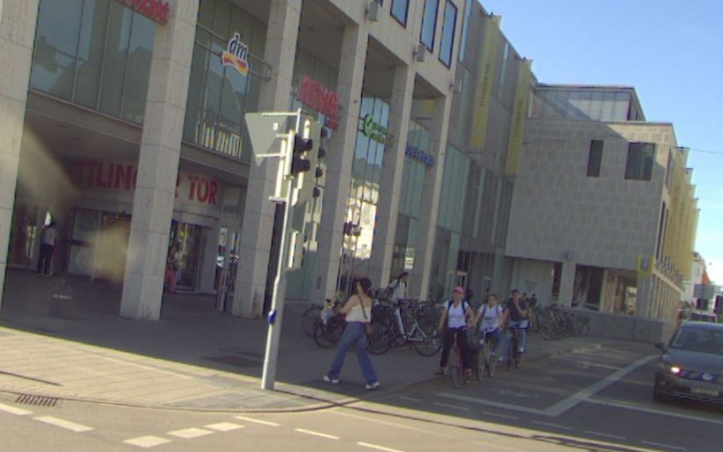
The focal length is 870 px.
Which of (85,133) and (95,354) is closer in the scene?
(95,354)

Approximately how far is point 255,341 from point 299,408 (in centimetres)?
800

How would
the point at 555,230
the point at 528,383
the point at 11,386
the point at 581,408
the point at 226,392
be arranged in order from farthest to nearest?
the point at 555,230, the point at 528,383, the point at 581,408, the point at 226,392, the point at 11,386

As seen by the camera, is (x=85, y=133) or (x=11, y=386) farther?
(x=85, y=133)

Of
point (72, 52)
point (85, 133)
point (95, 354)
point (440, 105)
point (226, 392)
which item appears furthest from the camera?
point (440, 105)

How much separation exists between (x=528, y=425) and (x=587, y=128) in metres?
55.8

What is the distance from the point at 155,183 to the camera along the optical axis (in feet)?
61.0

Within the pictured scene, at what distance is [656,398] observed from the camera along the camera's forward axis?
59.3ft

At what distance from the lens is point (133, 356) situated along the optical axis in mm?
12884

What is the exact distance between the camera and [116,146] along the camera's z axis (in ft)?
80.8

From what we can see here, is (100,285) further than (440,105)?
No

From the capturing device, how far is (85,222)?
30.7 metres

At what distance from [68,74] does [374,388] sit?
38.3 ft

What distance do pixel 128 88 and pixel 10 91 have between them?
8629 mm

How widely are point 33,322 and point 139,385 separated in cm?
592

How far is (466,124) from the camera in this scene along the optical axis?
176 ft

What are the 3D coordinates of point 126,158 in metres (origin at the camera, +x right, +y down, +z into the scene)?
(-7.58, -2.12, 27.49)

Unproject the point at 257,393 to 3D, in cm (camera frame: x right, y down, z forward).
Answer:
(-135, 211, 1127)

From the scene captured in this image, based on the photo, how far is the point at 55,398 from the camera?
8.87 metres

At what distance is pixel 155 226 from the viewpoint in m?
18.7

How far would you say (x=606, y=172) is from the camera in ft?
213

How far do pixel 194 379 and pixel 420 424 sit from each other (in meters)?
3.07

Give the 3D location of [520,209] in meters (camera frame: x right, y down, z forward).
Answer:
(11.32, -1.10, 66.80)
